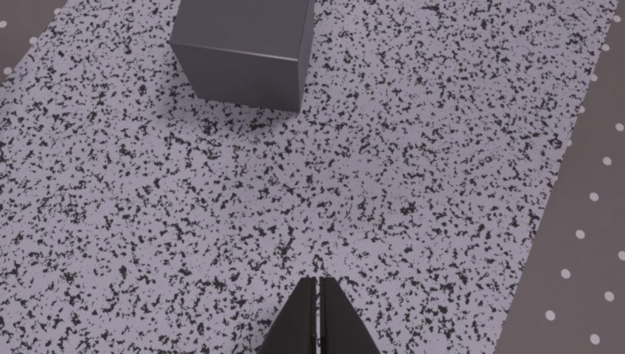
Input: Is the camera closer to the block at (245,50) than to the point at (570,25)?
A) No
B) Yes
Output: B
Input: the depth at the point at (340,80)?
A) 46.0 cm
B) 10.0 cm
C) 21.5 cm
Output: C
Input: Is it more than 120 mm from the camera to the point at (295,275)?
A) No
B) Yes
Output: B
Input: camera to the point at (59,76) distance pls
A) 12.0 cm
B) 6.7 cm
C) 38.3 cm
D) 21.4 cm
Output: D
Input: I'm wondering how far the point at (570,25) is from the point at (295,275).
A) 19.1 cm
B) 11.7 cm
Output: A
